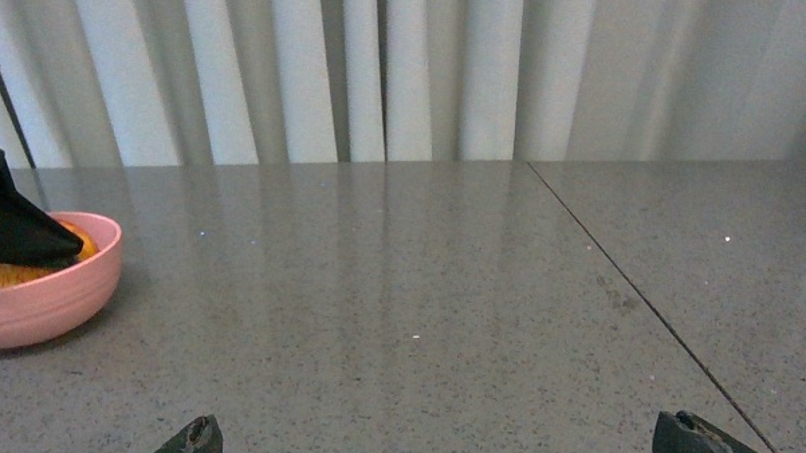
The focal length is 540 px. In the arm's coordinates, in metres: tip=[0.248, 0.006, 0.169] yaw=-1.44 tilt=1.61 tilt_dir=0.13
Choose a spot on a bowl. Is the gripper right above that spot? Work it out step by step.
Bowl: at (28, 302)
Spot straight below the gripper: below the picture
Offset right in the picture ≈ -0.208 m
Offset up in the picture ≈ 0.186 m
Picture right, in the arm's axes = (cos(yaw), sin(yaw)) = (cos(-1.44), sin(-1.44)) = (0.130, -0.991)
Picture up, in the arm's axes = (-sin(yaw), cos(yaw)) = (0.991, 0.130)
Move = offset right * picture right + offset up * picture up = -0.208 * (0.130, -0.991) + 0.186 * (0.991, 0.130) = (0.157, 0.230) m
Target = tip + move = (0.248, 0.006) + (0.157, 0.230) = (0.405, 0.236) m
Distance to move = sqrt(0.157^2 + 0.230^2) = 0.278 m
Lined up (within 0.02 m)? 0.278 >= 0.02, so no
